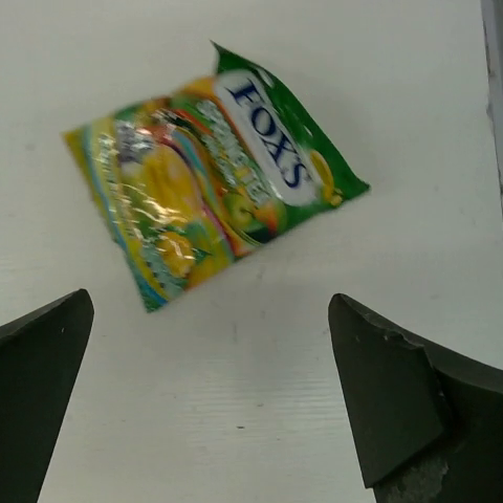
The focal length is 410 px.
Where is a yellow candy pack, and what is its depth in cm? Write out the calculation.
Location: (201, 172)
Opposite edges: (106, 222), (305, 110)
Size in the image = √((305 − 106)² + (222 − 110)²) = 228 px
Physical size ≈ 14.7 cm
Depth = focal length × physical size ÷ size in the image = 410 × 14.7 ÷ 228 = 26.4 cm
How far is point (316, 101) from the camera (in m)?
0.282
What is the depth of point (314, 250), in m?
0.285
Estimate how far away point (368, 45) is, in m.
0.278
